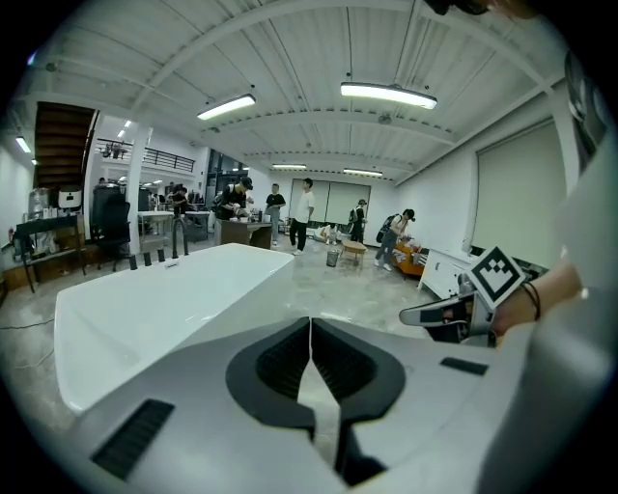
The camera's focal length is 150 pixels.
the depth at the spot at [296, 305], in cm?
154.7
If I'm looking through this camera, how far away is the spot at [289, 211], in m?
5.671
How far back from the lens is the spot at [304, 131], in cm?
292.4
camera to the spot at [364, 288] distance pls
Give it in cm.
213.9
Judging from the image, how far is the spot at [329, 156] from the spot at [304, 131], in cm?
132.5
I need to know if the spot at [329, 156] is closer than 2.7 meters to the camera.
no
